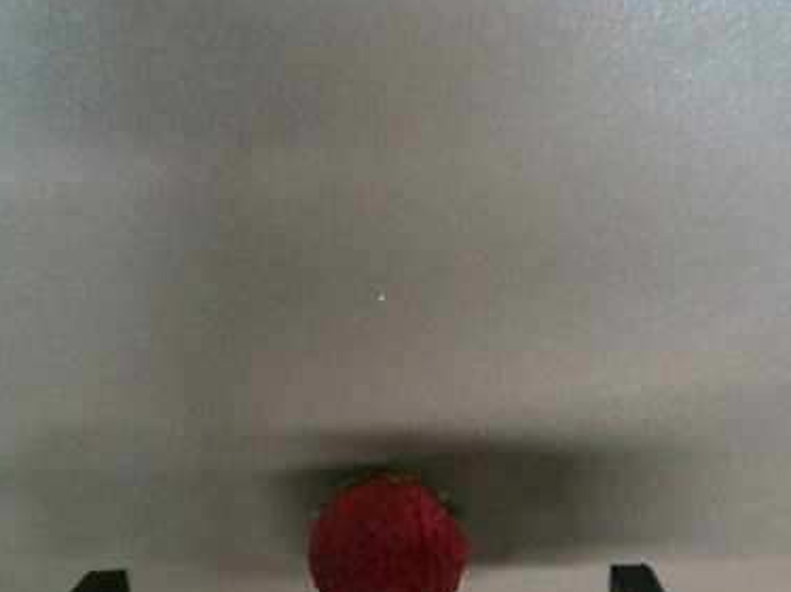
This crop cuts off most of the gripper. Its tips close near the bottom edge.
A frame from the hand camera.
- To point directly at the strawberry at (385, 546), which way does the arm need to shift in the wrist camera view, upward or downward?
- up
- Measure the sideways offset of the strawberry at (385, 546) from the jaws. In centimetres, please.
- right 0.3 centimeters
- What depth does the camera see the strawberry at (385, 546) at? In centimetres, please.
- 15.4 centimeters
